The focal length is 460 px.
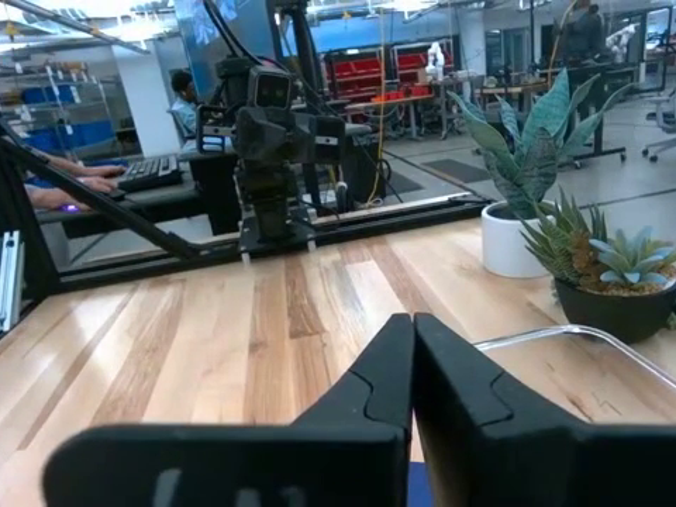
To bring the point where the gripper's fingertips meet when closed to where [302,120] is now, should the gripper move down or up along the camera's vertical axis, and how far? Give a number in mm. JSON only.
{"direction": "up", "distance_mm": 186}

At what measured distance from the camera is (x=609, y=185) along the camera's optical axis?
12.672 ft

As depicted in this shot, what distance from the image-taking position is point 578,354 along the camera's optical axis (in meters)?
0.378

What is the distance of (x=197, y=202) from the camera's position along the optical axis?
1130 mm

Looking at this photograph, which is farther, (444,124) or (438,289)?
(444,124)

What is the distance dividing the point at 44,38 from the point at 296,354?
4.310m

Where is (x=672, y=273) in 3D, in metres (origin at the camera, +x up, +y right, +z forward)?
(-0.017, 0.279, 0.357)

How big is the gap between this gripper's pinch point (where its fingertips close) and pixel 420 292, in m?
0.445

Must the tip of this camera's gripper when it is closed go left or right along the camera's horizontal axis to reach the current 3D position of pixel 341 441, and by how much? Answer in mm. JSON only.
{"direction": "left", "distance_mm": 18}

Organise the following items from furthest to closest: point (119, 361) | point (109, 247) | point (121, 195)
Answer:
point (121, 195) → point (109, 247) → point (119, 361)

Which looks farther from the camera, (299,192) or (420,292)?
(299,192)

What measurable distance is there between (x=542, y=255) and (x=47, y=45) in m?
4.436

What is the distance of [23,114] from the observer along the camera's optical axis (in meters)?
3.704

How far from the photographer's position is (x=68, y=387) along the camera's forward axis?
46.9 cm

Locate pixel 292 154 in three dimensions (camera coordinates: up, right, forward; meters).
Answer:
(0.123, -0.055, 0.569)

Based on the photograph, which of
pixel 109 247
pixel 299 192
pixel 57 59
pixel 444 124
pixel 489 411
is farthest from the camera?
pixel 444 124

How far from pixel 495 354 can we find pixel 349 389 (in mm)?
367

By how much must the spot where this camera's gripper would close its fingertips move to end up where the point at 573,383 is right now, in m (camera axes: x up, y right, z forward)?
(-0.084, 0.169, 0.237)

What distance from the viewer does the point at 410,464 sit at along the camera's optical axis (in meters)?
0.296

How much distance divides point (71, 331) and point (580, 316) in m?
0.596

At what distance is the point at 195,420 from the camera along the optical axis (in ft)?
1.266

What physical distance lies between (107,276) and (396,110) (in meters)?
4.235

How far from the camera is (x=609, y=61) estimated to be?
4008 millimetres

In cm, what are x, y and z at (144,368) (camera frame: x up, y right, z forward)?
(-11.9, -19.9, 48.0)

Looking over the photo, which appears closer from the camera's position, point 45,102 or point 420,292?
point 420,292

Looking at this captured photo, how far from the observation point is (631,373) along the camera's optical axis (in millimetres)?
343

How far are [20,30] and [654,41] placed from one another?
531.1cm
